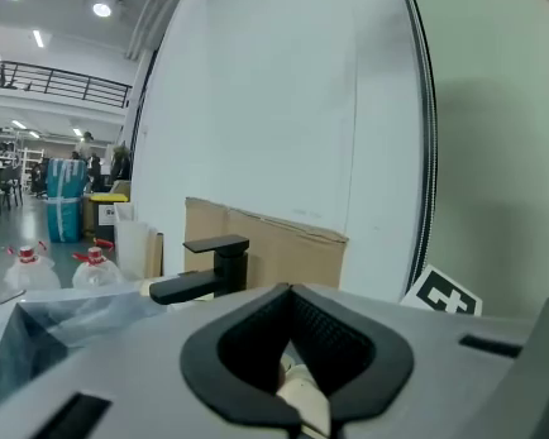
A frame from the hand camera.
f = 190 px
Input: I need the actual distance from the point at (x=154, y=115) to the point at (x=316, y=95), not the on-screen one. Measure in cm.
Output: approx. 155.0 cm
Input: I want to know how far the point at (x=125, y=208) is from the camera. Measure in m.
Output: approx. 1.657 m
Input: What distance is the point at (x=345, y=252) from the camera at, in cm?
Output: approx. 27.1 cm
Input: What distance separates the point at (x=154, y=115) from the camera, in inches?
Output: approx. 49.9 in
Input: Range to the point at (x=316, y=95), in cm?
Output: approx. 29.2 cm
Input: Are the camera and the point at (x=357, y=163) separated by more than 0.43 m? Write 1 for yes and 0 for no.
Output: 0
